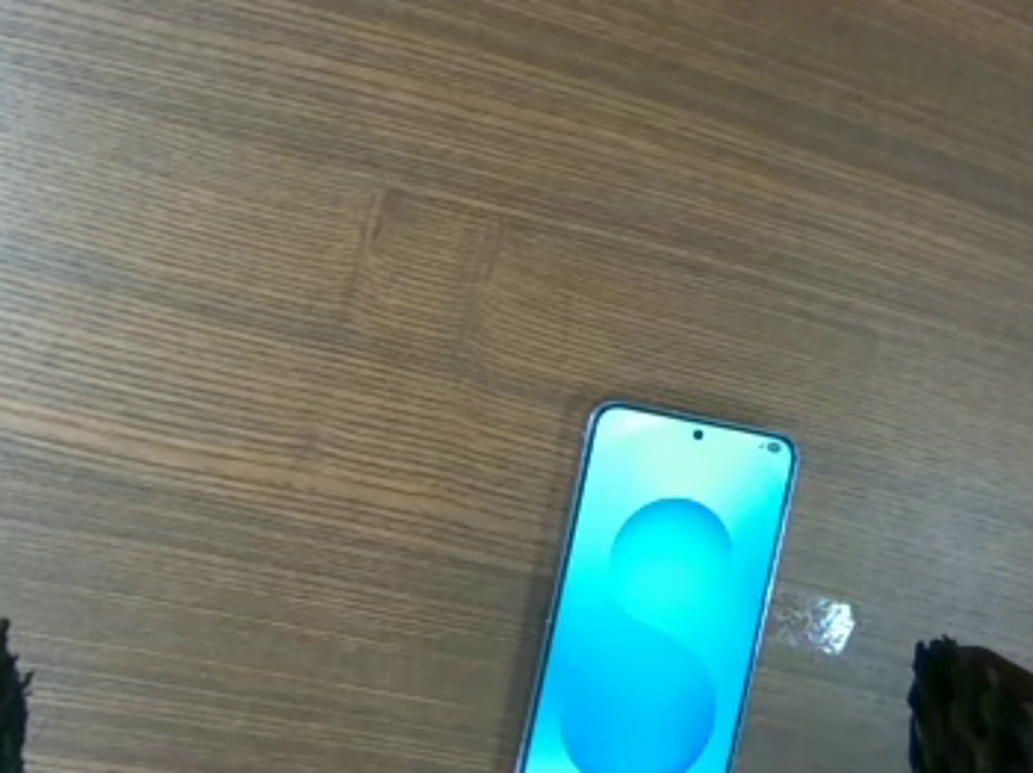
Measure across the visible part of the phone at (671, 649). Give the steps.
Physical size ≈ 6.8 cm
Edges: (549, 623), (751, 666)
Apparent size = √((751 - 549)² + (666 - 623)²) = 207 px
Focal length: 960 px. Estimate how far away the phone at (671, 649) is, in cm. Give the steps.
Depth = focal length × physical size / apparent size = 960 × 6.8 / 207 = 31.5 cm
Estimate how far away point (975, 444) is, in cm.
33.1
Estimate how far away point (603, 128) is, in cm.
30.1
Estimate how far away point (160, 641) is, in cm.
28.1
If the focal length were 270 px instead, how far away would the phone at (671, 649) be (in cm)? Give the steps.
Depth = focal length × physical size / apparent size = 270 × 6.8 / 207 = 8.9 cm
